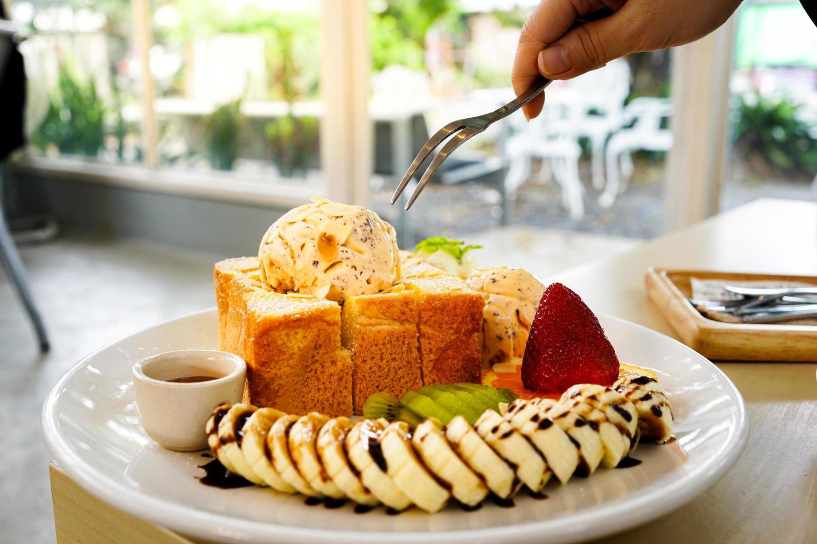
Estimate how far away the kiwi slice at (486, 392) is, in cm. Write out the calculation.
Opposite edges: (454, 386), (518, 396)
Physical size ~ 2.4 cm
Size in pixels = sqrt((518 - 454)**2 + (396 - 386)**2) = 65 px
Focal length ~ 1490 px
Depth = focal length * physical size / size in pixels = 1490 * 2.4 / 65 = 55.0 cm
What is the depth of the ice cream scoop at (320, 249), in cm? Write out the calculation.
Opposite edges: (258, 254), (399, 254)
Physical size ~ 5.6 cm
Size in pixels = 399 - 258 = 141 px
Depth = focal length * physical size / size in pixels = 1490 * 5.6 / 141 = 59.2 cm
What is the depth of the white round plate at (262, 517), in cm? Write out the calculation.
Opposite edges: (44, 420), (749, 433)
Physical size ~ 23.6 cm
Size in pixels = sqrt((749 - 44)**2 + (433 - 420)**2) = 705 px
Depth = focal length * physical size / size in pixels = 1490 * 23.6 / 705 = 49.9 cm
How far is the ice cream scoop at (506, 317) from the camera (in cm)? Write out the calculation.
Opposite edges: (502, 266), (502, 363)
Physical size ~ 4.0 cm
Size in pixels = 363 - 266 = 97 px
Depth = focal length * physical size / size in pixels = 1490 * 4.0 / 97 = 61.4 cm
